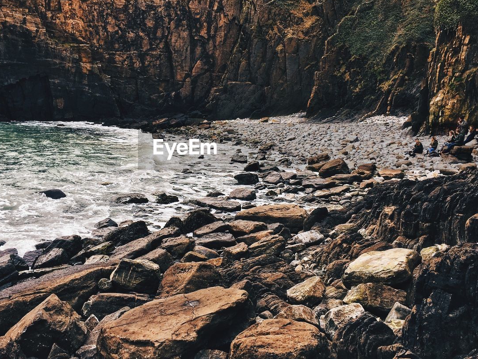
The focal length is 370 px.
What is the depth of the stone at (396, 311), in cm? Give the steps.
Edges: (398, 301), (387, 321)
True size ~ 31.2 cm
Size in the image = sqrt((398 - 387)**2 + (321 - 301)**2) = 23 px
Distance = focal length * true size / size in the image = 370 * 31.2 / 23 = 501.9 cm
